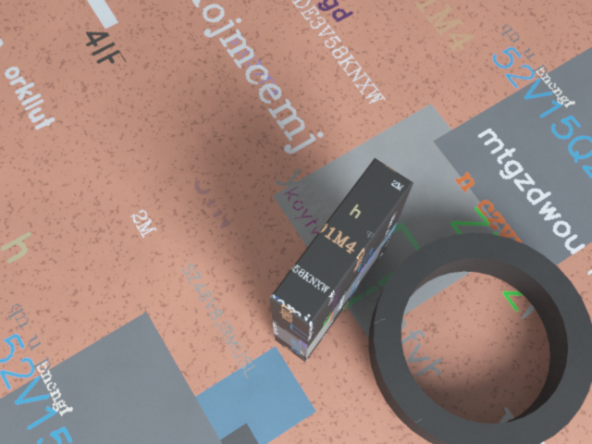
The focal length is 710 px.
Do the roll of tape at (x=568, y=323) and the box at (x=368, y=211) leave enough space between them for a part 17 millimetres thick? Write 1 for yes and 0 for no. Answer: 0
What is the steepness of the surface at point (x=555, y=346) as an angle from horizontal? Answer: 90 degrees.
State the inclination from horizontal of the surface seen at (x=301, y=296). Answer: 0 degrees.
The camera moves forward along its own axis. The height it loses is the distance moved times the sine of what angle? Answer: 70 degrees.
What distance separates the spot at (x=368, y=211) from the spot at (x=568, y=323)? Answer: 122 millimetres.
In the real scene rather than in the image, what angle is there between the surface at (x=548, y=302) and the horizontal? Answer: 89 degrees.
